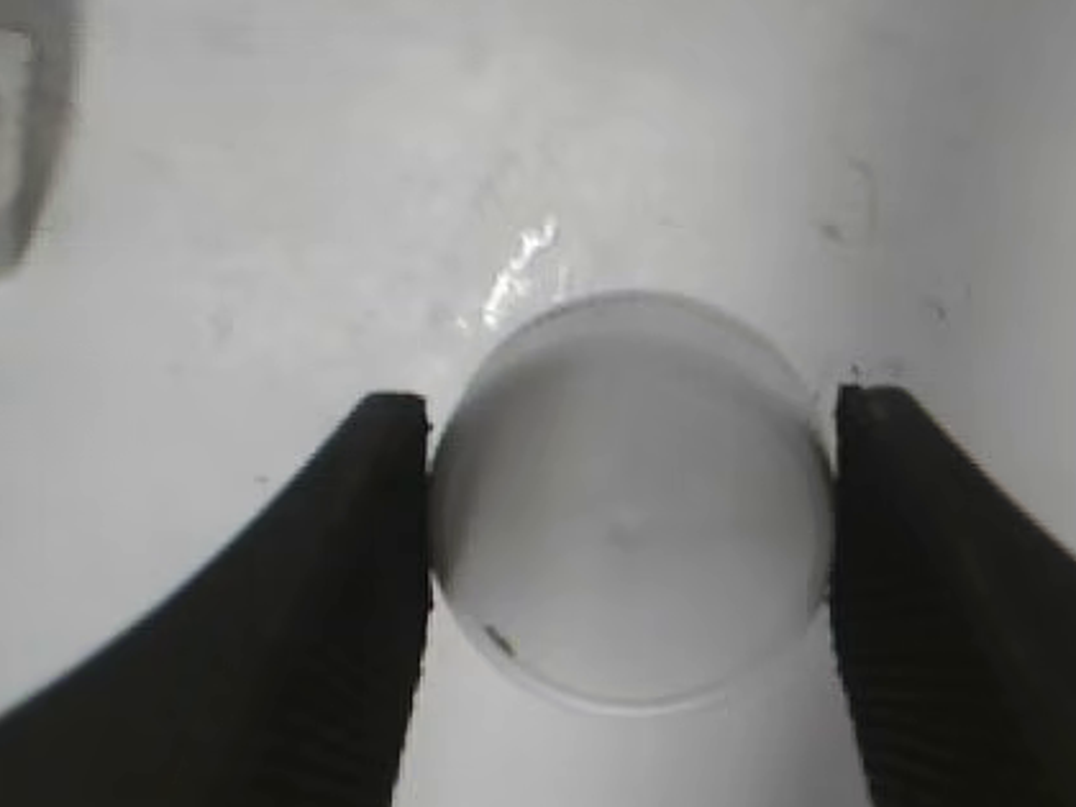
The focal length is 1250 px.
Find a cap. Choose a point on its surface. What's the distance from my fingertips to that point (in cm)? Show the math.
Where the fingertips would meet: pixel (636, 483), depth: about 12.1 cm
Cap: pixel (626, 500), depth: about 11.1 cm
Ahead = object depth - fingertip depth = 11.1 - 12.1 = -1.0 cm
Right of the fingertips: about -0.1 cm
Down from the fingertips: about -0.1 cm
Distance = sqrt(ahead^2 + right^2 + down^2) = sqrt((-1.0)^2 + (-0.1)^2 + (-0.1)^2) = 1.0 cm
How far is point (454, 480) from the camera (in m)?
0.114
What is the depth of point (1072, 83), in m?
0.248
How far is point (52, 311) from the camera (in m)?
0.266
